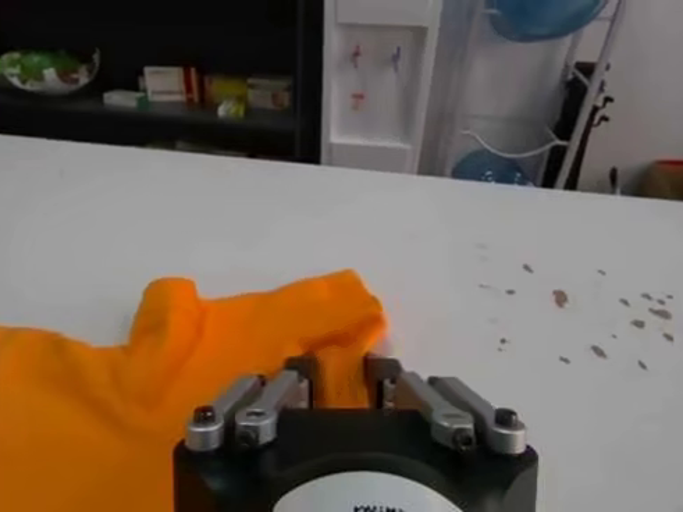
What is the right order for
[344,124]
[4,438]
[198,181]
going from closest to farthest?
[4,438] < [198,181] < [344,124]

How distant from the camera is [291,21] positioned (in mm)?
1511

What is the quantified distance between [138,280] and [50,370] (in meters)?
0.07

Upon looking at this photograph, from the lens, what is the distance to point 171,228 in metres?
0.30

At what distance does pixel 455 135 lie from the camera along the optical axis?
5.417 ft

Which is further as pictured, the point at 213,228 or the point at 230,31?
the point at 230,31

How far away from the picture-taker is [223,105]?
1494mm

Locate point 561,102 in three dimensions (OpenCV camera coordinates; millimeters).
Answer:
(731, -513, 1555)

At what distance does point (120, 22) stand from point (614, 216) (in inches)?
69.88

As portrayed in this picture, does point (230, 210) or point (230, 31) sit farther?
point (230, 31)

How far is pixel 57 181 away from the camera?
35.1 cm

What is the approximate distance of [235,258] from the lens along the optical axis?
284 mm

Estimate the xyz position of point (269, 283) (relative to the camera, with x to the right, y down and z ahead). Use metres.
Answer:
(-0.043, 0.016, 0.267)

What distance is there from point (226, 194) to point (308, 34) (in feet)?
3.70

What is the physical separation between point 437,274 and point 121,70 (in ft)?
5.93

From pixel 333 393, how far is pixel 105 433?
10.6cm

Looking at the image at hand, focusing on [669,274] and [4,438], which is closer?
[4,438]

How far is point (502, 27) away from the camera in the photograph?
4.134 ft

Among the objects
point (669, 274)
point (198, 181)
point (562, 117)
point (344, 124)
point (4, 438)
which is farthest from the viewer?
point (562, 117)

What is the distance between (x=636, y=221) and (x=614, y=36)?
1097mm

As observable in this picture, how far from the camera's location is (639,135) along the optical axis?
165.0cm

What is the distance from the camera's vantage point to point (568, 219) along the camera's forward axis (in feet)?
1.13

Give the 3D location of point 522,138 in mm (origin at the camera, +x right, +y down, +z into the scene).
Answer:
(649, -424, 1676)
